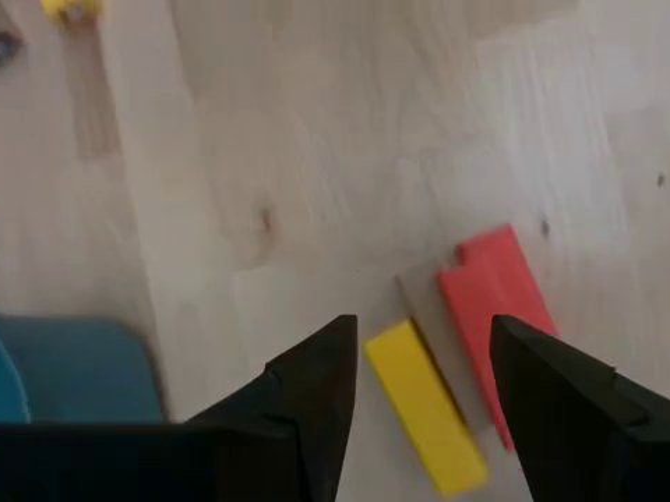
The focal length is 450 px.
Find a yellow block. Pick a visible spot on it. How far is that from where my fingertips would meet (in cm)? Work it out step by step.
Where the fingertips would meet: pixel (430, 331), depth ~ 10.9 cm
Yellow block: pixel (398, 354), depth ~ 19.0 cm
Ahead = object depth - fingertip depth = 19.0 - 10.9 = 8.1 cm
Right of the fingertips ~ -0.6 cm
Down from the fingertips ~ 2.4 cm
Total distance = sqrt(ahead**2 + right**2 + down**2) = sqrt(8.1**2 + (-0.6)**2 + 2.4**2) = 8.5 cm
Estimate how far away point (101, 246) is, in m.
0.237
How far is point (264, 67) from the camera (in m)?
0.221
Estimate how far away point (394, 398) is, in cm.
19.0
